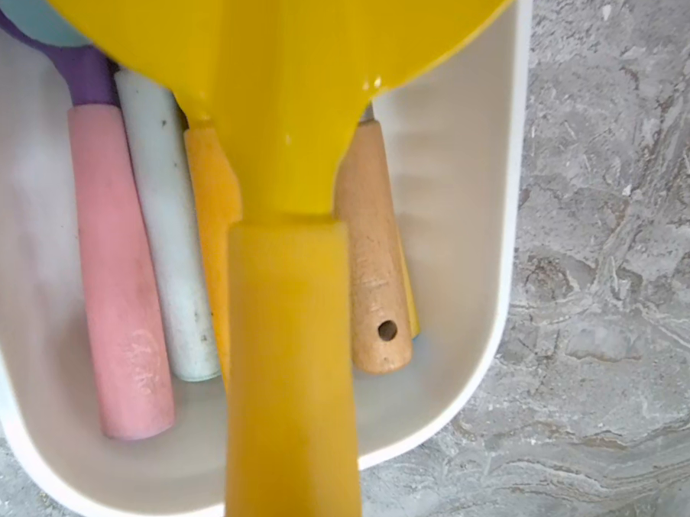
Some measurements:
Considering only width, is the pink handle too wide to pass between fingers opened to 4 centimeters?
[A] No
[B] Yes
A
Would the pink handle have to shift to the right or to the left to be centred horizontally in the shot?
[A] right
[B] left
A
